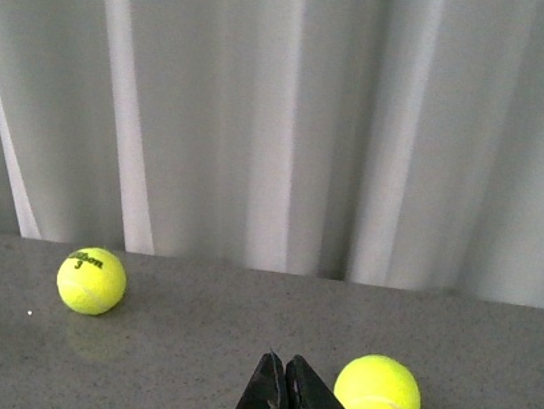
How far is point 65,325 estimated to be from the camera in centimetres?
52.3

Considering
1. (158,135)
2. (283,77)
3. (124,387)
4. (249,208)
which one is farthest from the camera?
(249,208)

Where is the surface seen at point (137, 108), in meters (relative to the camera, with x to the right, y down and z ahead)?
(-0.137, -0.097, 0.538)

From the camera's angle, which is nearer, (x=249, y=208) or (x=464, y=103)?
(x=464, y=103)

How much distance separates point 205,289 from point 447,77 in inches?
12.99

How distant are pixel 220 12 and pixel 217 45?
3.2 cm

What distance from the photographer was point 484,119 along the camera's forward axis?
548mm

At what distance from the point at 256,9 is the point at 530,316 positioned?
1.431ft

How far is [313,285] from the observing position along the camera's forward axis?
623 millimetres

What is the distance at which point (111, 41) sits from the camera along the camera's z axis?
51.4cm

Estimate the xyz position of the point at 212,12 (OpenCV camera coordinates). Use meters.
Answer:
(-0.059, -0.184, 0.523)

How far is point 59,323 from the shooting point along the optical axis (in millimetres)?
526

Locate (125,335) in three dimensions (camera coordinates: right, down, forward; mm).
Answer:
(-148, 132, 518)

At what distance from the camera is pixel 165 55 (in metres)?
0.526

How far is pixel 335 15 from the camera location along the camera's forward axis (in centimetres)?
49.8

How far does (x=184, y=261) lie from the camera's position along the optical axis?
0.646m

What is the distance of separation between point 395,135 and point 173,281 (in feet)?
0.955

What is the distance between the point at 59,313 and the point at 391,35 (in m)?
0.433

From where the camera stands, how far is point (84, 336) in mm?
511

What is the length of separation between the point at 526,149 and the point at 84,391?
48.8 cm

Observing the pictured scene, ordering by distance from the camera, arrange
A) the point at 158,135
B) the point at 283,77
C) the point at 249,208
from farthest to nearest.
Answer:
the point at 249,208 → the point at 158,135 → the point at 283,77

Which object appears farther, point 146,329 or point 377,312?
point 377,312

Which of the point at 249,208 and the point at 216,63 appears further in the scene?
the point at 249,208
